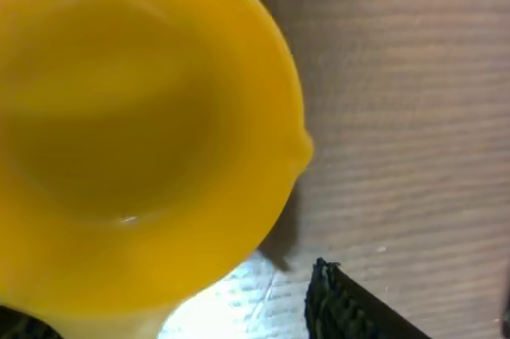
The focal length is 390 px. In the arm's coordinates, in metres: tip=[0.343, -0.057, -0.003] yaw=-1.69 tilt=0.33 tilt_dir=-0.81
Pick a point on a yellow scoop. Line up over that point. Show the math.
Yellow scoop: at (84, 130)
Going straight down, the gripper lands at: (188, 270)
Error right in the picture ≈ -0.025 m
Error up in the picture ≈ 0.039 m
Picture right, in the arm's axes = (cos(yaw), sin(yaw)) = (cos(-1.69), sin(-1.69)) = (-0.119, -0.993)
Picture up, in the arm's axes = (-sin(yaw), cos(yaw)) = (0.993, -0.119)
Move = error right × picture right + error up × picture up = -0.025 × (-0.119, -0.993) + 0.039 × (0.993, -0.119) = (0.042, 0.020) m
New position = tip + move = (0.343, -0.057) + (0.042, 0.020) = (0.385, -0.037) m
Length of the move = √(0.042² + 0.020²) = 0.047 m
Lined up before moving (within 0.02 m)? 0.047 ≥ 0.02, so no
